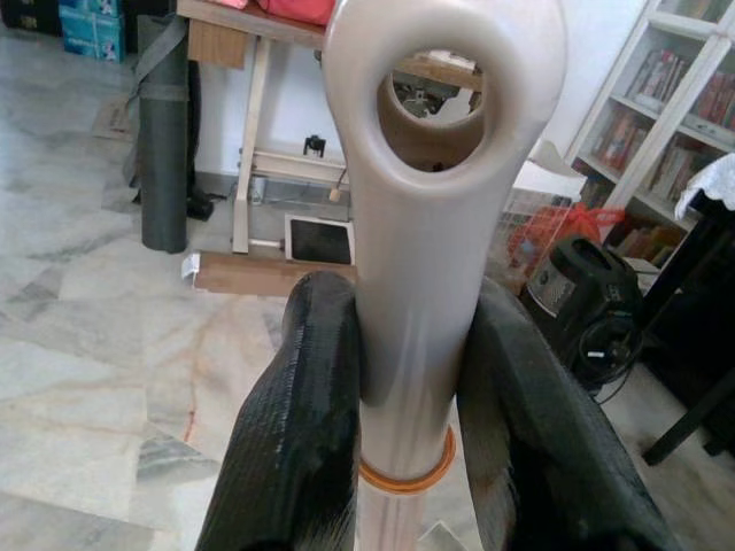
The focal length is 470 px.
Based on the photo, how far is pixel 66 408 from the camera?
935mm

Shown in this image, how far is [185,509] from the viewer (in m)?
0.850

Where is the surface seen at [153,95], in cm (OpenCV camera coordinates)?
(-54.9, -44.5, 115.6)

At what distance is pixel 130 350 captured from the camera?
1085 millimetres

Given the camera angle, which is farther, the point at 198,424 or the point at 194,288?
the point at 194,288

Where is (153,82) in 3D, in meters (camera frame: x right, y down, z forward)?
(-0.541, -0.473, 1.140)

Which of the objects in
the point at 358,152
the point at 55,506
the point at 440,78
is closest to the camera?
the point at 358,152

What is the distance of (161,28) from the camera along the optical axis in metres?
1.096

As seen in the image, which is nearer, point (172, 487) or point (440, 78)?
point (172, 487)

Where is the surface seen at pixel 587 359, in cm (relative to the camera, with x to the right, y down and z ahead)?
(57.5, 23.0, 125.6)

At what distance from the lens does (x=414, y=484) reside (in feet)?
0.351

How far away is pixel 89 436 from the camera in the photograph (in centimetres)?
90.5

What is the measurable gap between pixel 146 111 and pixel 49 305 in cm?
53.4

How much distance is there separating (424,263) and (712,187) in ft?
4.664

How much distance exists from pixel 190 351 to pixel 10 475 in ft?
1.315

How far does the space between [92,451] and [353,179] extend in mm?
1037

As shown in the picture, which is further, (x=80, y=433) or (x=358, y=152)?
(x=80, y=433)

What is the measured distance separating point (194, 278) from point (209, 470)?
0.553m

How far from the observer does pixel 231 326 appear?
4.040 ft

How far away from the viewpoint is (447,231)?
6.4 cm

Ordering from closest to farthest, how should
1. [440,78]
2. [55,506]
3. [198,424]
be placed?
[55,506] → [198,424] → [440,78]

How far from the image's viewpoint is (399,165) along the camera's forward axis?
0.200ft

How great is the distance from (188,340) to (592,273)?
1035 millimetres
